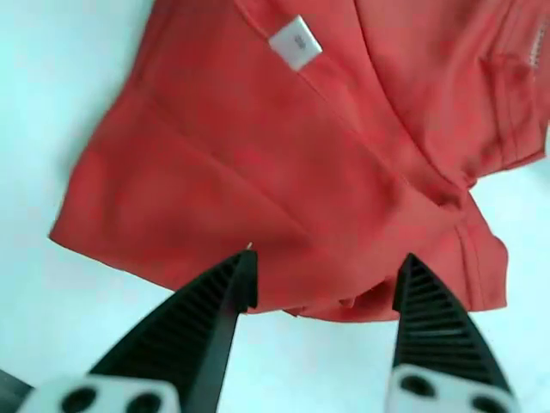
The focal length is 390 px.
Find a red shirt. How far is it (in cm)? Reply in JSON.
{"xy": [339, 163], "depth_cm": 15.7}
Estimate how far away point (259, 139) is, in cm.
16.7
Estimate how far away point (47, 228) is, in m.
0.219
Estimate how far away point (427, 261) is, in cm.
17.3
